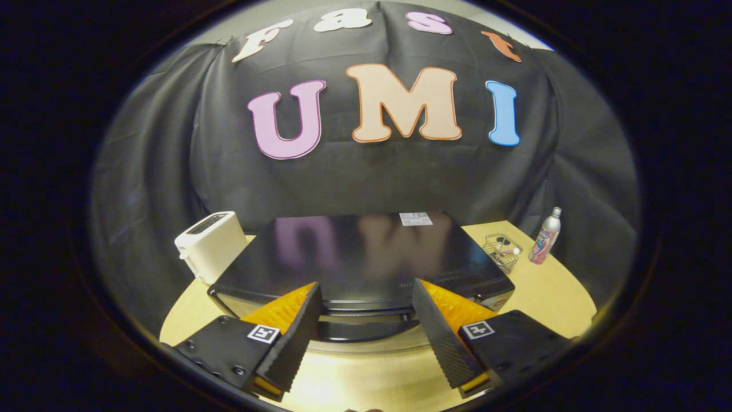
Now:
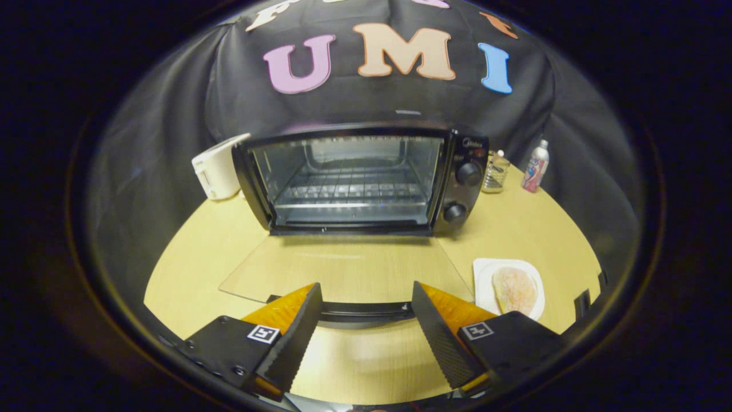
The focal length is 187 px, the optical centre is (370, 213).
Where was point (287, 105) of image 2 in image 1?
[276, 172]
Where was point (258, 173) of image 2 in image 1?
hidden
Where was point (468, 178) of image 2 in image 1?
hidden
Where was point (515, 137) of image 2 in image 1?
[521, 197]
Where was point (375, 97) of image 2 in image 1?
[372, 169]
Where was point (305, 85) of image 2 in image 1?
[294, 150]
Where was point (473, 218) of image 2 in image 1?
hidden
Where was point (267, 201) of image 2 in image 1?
hidden
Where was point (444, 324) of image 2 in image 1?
on the gripper
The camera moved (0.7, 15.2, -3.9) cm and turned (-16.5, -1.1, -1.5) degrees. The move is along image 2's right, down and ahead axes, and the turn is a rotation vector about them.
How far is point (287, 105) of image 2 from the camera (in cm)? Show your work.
Same point in image 1: (276, 172)
Lens distortion: too large to triangulate
Estimated depth ≈ 55.3 cm
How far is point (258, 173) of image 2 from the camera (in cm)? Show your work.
Same point in image 1: hidden, so can't triangulate
Estimated depth ≈ 21.9 cm
